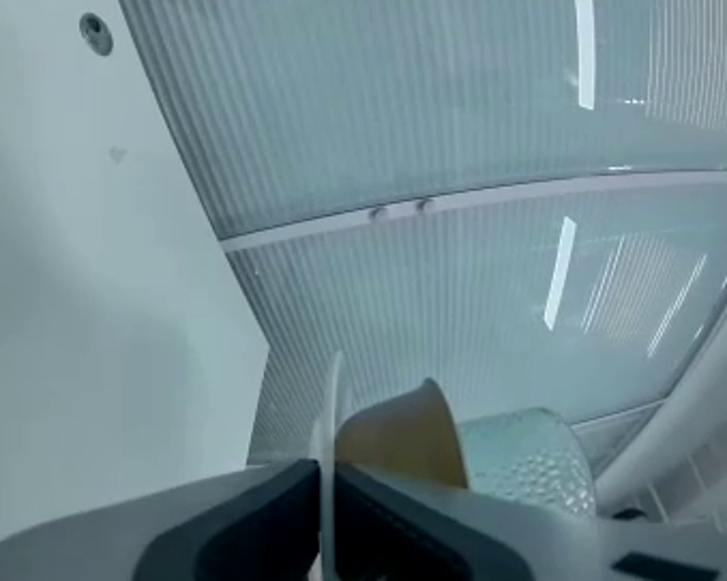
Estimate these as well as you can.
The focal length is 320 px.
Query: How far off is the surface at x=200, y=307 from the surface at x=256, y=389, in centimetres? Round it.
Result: 26
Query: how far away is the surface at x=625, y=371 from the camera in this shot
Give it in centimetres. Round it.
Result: 107
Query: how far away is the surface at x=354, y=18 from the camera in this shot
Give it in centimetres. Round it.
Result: 45
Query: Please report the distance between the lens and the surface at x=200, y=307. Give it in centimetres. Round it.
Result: 49
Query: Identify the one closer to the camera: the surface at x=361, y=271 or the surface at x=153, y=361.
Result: surface at x=153, y=361
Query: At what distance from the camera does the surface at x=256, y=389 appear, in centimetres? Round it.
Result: 66
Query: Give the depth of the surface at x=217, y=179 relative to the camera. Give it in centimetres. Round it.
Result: 60
